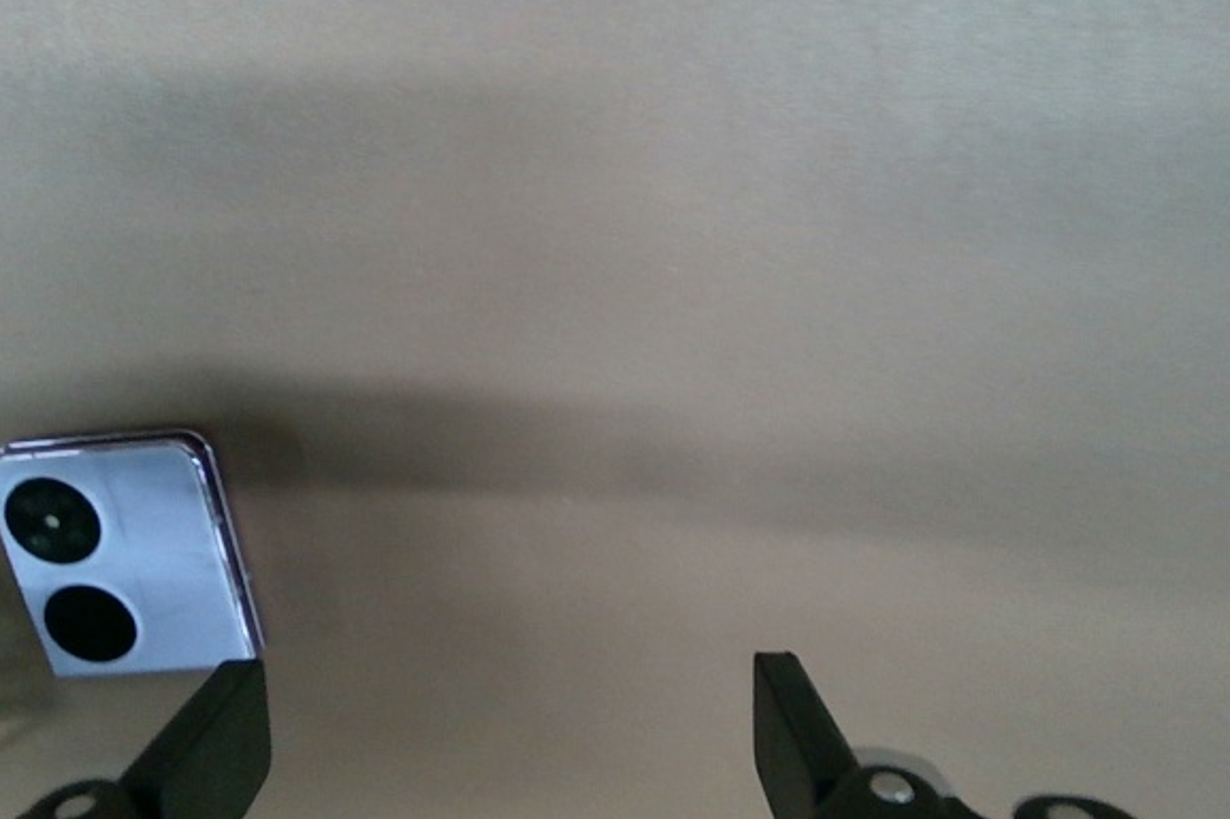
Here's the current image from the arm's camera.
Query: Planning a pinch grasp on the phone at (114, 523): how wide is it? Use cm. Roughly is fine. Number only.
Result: 7
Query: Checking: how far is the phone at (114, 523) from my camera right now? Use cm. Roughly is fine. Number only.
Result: 26
